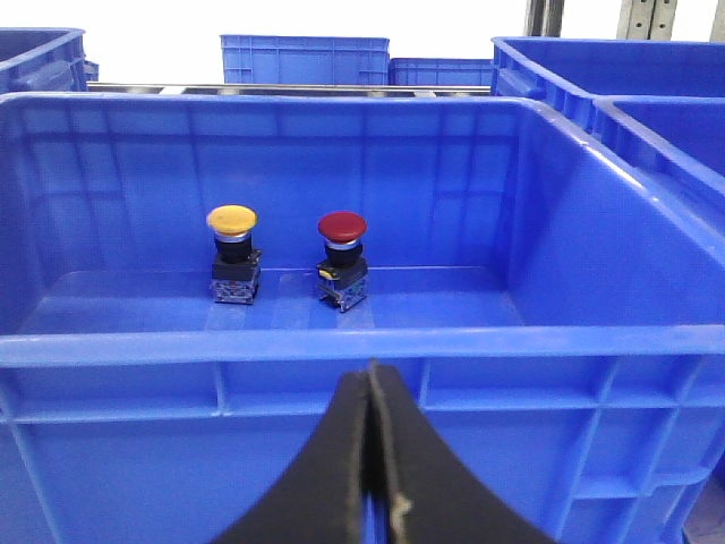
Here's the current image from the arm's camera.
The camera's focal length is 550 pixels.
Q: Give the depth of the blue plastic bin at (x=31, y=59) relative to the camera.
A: That's 0.523 m.
